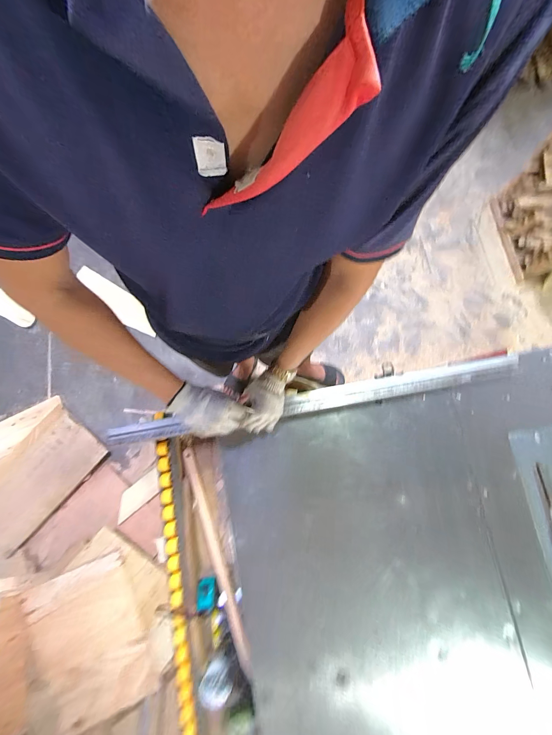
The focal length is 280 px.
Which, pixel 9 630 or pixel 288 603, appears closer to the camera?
pixel 288 603

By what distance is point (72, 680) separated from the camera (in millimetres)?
1009

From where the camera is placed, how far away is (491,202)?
1523mm

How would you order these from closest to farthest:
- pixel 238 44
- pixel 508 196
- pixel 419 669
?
1. pixel 238 44
2. pixel 419 669
3. pixel 508 196

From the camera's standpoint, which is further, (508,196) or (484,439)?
(508,196)

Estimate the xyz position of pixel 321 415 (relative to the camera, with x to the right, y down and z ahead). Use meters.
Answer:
(0.108, 0.116, 0.663)

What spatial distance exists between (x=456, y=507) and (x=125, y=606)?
1244mm

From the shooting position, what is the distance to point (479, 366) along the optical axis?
2.086 feet

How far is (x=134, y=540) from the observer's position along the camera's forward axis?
1.145 m

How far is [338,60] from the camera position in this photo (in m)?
0.139

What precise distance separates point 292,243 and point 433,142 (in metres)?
0.130

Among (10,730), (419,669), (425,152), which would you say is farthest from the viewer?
(10,730)

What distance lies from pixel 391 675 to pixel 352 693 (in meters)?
0.087

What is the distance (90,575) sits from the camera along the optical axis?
1.079 metres

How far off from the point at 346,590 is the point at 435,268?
4.840ft

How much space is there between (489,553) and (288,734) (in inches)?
21.37

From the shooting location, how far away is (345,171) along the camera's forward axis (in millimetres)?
216

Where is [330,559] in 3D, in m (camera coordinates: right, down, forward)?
(0.118, 0.415, 0.600)

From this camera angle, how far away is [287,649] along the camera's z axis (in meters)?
0.558

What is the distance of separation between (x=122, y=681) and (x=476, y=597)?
4.235 ft

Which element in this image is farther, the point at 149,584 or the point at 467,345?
the point at 467,345

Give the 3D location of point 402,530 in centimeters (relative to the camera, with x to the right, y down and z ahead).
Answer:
(27.5, 35.6, 60.4)

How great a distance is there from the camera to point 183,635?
570 millimetres
